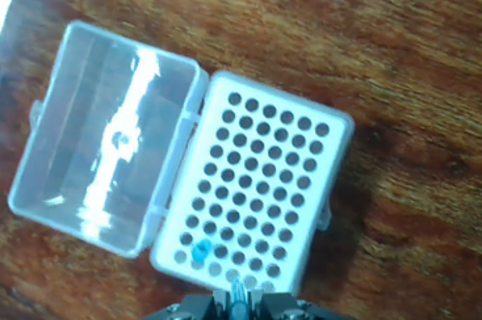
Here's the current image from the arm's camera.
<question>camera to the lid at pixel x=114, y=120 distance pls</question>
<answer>about 38.9cm</answer>
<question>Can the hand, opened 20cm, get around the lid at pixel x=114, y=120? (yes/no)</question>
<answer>yes</answer>
